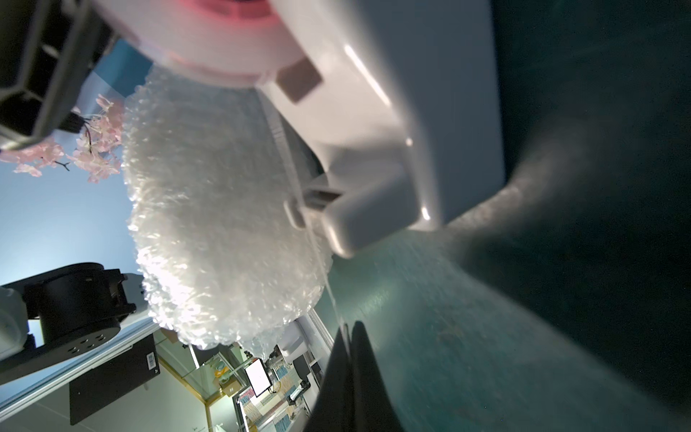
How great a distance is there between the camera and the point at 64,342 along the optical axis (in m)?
0.288

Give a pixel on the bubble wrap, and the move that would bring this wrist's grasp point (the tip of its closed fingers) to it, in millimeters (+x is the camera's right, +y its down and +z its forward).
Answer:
(224, 210), offset (-59, -50, 23)

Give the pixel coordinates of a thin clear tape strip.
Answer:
[294,174]

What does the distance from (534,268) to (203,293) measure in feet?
0.418

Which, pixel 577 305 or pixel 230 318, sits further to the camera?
pixel 230 318

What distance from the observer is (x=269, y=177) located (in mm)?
129

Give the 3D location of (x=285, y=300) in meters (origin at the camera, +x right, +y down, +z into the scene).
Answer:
(-0.032, 0.046, 0.132)

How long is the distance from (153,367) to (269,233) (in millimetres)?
1031

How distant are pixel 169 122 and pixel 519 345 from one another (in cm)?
16.5

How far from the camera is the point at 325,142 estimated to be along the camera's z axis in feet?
0.235

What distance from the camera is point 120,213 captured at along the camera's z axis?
622 mm

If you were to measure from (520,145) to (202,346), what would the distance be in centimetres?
15.2

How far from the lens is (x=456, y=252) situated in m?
0.087

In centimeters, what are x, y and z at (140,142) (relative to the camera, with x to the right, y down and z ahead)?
(-9.3, -2.8, 11.1)

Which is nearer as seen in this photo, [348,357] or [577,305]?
[577,305]

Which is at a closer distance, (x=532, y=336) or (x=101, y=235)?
(x=532, y=336)

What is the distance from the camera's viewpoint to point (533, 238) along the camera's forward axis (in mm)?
63

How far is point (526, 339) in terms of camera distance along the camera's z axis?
0.078 meters

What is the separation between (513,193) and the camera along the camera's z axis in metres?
0.063
